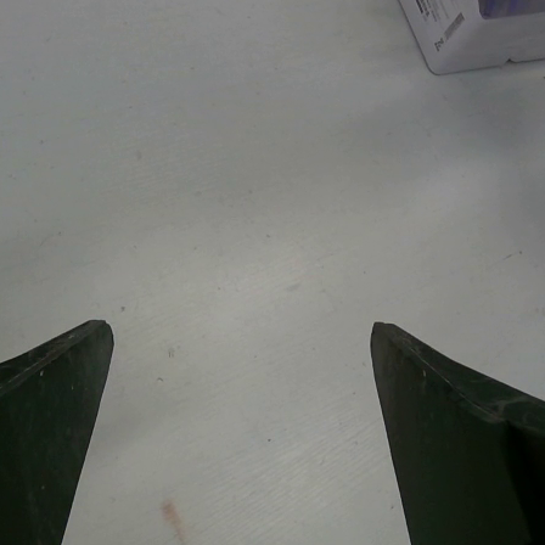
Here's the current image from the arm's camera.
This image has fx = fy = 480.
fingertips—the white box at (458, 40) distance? about 38.6 centimeters
